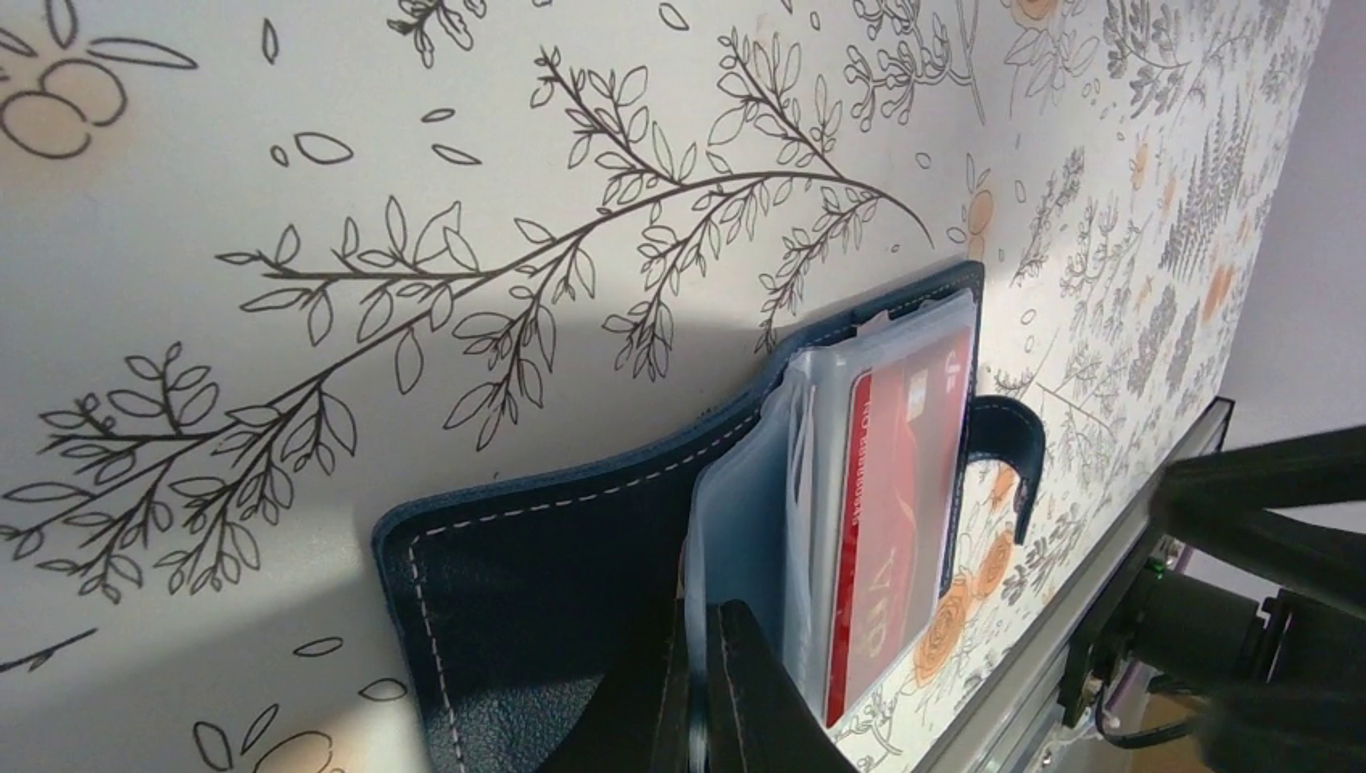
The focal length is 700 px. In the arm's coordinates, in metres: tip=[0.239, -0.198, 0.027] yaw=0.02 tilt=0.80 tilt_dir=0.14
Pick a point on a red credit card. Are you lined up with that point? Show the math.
Red credit card: pixel (907, 393)
Going straight down, the gripper lands at: (620, 585)
Gap right in the image ~ 0.073 m
Gap up in the image ~ 0.013 m
Image right, in the arm's axes = (cos(yaw), sin(yaw)) = (cos(0.02), sin(0.02)) = (1.000, 0.020)
Image up, in the arm's axes = (-sin(yaw), cos(yaw)) = (-0.020, 1.000)
Move = gap right * image right + gap up * image up = 0.073 * (1.000, 0.020) + 0.013 * (-0.020, 1.000) = (0.073, 0.014) m
New position = tip + move = (0.239, -0.198) + (0.073, 0.014) = (0.312, -0.184) m
Distance to move = sqrt(0.073**2 + 0.014**2) = 0.074 m
Lined up (within 0.02 m)? 0.074 >= 0.02, so no
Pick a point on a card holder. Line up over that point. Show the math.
Card holder: pixel (529, 562)
Going straight down, the gripper lands at: (620, 585)
Gap right in the image ~ -0.014 m
Gap up in the image ~ 0.010 m
Image right, in the arm's axes = (cos(yaw), sin(yaw)) = (cos(0.02), sin(0.02)) = (1.000, 0.020)
Image up, in the arm's axes = (-sin(yaw), cos(yaw)) = (-0.020, 1.000)
Move = gap right * image right + gap up * image up = -0.014 * (1.000, 0.020) + 0.010 * (-0.020, 1.000) = (-0.014, 0.010) m
New position = tip + move = (0.239, -0.198) + (-0.014, 0.010) = (0.225, -0.188) m
Distance to move = sqrt((-0.014)**2 + 0.010**2) = 0.017 m
Lined up before moving (within 0.02 m)? 0.017 < 0.02, so yes
